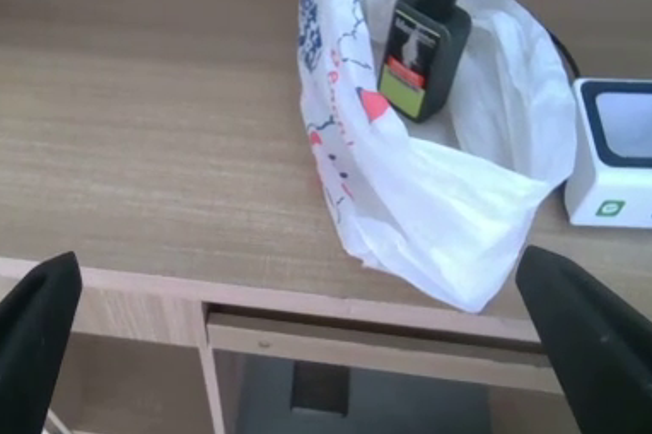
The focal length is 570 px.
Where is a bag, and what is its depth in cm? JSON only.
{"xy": [432, 204], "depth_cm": 35.7}
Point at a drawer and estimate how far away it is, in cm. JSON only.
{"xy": [151, 318], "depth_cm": 52.8}
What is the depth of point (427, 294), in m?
0.43
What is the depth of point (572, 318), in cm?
10.8
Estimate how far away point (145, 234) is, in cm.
45.7
